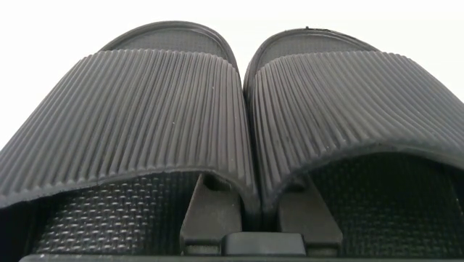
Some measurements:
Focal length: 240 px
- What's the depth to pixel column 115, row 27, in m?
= 0.228
